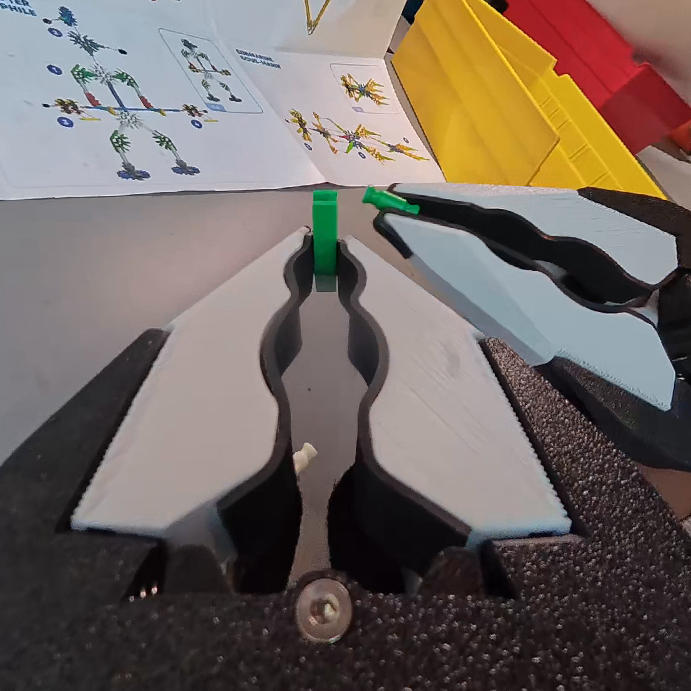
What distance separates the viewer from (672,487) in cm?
20.6

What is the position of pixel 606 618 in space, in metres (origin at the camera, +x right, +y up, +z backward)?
(0.028, -0.029, -0.060)

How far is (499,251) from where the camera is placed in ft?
0.491

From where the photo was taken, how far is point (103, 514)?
6.7cm

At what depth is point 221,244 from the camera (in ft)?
0.801

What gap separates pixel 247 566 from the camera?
17.6 centimetres

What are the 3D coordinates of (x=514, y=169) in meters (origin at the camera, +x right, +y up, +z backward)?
(0.133, 0.142, -0.387)

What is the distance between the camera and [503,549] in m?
0.066

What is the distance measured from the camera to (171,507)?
0.224 ft

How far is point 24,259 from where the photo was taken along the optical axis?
0.180 meters

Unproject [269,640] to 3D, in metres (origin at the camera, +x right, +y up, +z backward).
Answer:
(-0.008, -0.028, -0.053)

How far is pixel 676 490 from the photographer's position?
0.679 feet
